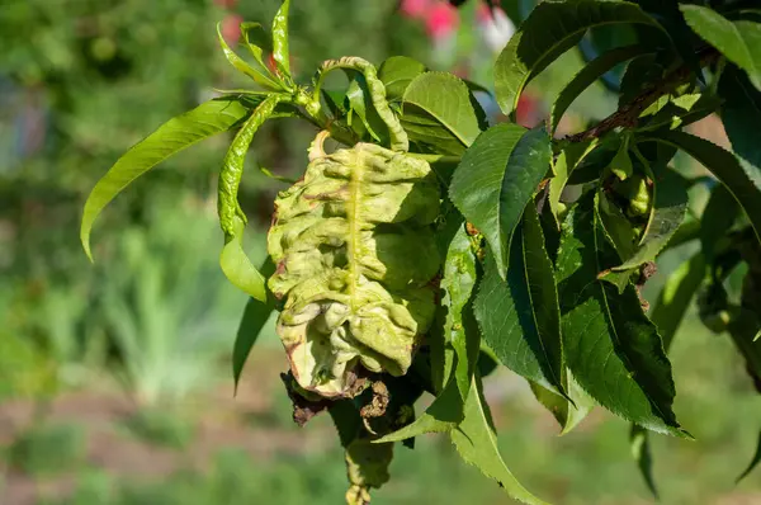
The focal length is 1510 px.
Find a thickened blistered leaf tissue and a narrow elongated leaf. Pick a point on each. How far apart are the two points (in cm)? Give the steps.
Thickened blistered leaf tissue: at (354, 263), depth ≈ 62.3 cm
Narrow elongated leaf: at (610, 329), depth ≈ 62.0 cm
Difference in the image plane ≈ 10.9 cm
Depth difference = 62.3 - 62.0 = 0.3 cm
Distance = sqrt(difference in the image plane^2 + depth difference^2) = sqrt(10.9^2 + 0.3^2) = 10.9 cm
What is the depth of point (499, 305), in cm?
60.3
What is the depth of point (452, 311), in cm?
62.6
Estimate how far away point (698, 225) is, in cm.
82.3
